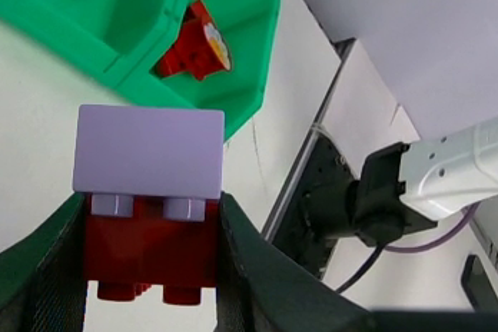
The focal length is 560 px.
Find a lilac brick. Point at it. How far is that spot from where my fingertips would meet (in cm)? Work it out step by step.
Where the fingertips would meet: at (153, 201), depth: about 14.9 cm
Lilac brick: at (135, 152), depth: about 11.7 cm
Ahead = object depth - fingertip depth = 11.7 - 14.9 = -3.2 cm
Right of the fingertips: about -0.2 cm
Down from the fingertips: about -1.4 cm
Total distance = sqrt(ahead^2 + right^2 + down^2) = sqrt((-3.2)^2 + (-0.2)^2 + (-1.4)^2) = 3.5 cm
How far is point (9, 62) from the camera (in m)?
0.434
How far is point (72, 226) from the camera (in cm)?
11.7
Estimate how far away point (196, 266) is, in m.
0.122
